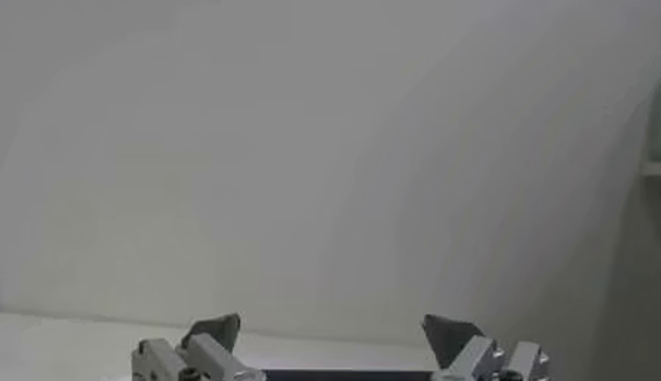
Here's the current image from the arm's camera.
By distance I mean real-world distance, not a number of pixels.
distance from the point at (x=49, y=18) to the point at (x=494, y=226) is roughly 63.3 cm
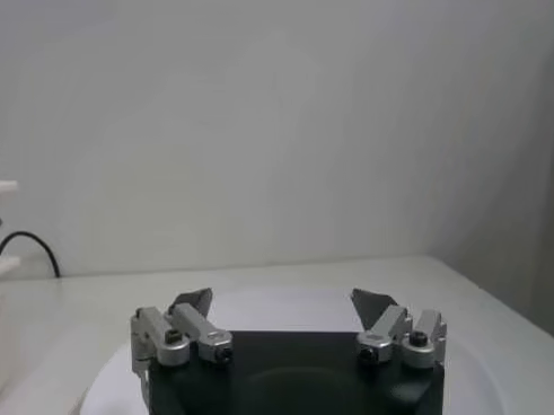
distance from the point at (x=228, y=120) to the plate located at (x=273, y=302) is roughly 28.7 cm
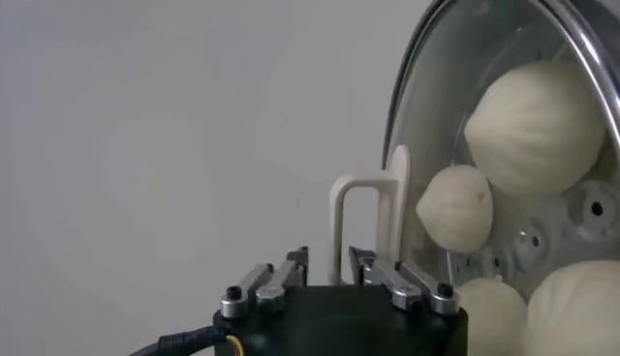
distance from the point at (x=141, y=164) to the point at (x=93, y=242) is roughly 17.6 cm
